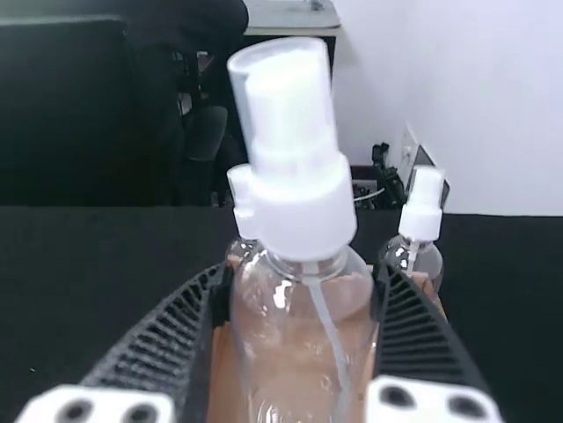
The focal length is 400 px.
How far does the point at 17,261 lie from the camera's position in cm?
35.1

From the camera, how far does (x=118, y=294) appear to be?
32.3 centimetres

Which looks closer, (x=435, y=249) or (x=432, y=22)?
(x=435, y=249)

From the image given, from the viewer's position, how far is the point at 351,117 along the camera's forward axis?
143.7cm

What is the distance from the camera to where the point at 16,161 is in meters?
0.62

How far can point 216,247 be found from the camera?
1.201 ft

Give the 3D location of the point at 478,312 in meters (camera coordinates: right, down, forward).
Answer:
(0.164, 0.085, 0.325)

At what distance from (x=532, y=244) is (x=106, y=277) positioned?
1.286ft

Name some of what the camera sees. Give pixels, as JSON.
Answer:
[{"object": "capped bottle", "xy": [296, 344]}]

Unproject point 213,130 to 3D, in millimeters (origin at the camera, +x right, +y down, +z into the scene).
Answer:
(-131, -159, 827)

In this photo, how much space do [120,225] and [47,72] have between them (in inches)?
11.36

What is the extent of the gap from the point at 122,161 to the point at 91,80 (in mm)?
134

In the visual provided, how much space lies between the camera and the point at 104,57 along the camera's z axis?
0.53 metres

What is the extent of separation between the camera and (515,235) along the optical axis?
1.290 feet

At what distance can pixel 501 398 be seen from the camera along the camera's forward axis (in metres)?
0.27

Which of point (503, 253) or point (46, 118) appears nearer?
point (503, 253)

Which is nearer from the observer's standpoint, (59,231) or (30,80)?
(59,231)

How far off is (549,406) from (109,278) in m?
0.34
